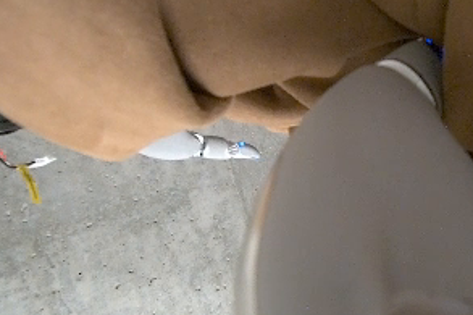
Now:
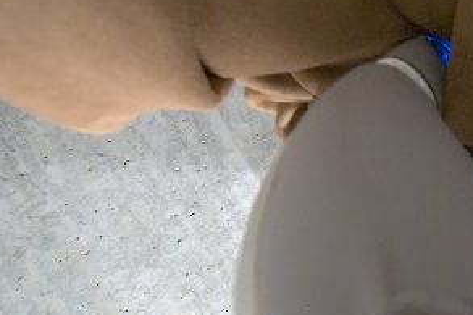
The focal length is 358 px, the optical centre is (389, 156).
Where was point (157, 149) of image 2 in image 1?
[184, 267]
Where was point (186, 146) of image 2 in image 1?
[211, 264]
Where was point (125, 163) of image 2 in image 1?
[150, 281]
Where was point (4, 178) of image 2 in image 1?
[36, 295]
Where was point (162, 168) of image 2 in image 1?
[184, 287]
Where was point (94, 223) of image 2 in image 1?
out of view
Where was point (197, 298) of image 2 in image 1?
out of view
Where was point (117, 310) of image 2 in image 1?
out of view
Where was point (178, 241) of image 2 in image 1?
out of view
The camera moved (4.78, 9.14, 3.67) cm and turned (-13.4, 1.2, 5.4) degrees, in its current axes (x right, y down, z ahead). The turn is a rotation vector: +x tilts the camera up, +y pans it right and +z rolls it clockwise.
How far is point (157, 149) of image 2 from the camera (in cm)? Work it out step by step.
In image 1: (184, 267)
Lens distortion: small, but non-square pixels can throw off triangulation
Depth by eye ≈ 75.9 cm
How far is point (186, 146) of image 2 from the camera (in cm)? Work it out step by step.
In image 1: (211, 264)
Lens distortion: small, but non-square pixels can throw off triangulation
Depth by eye ≈ 80.4 cm
